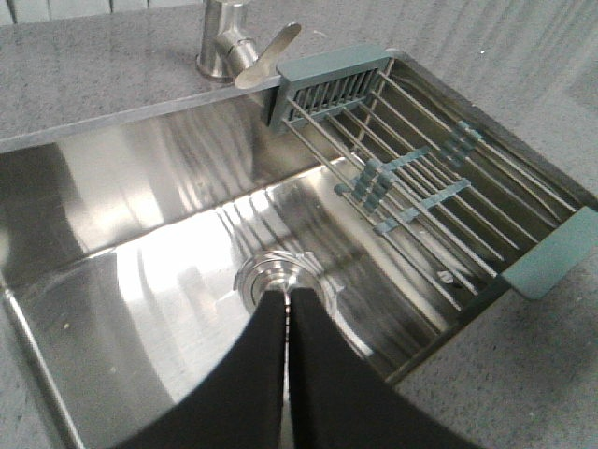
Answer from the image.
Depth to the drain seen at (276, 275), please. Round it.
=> 63 cm.
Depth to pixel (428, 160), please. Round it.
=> 63 cm.
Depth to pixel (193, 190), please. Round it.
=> 61 cm.
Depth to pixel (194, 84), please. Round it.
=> 51 cm.
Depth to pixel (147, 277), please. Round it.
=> 58 cm.
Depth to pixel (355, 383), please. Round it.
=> 8 cm.
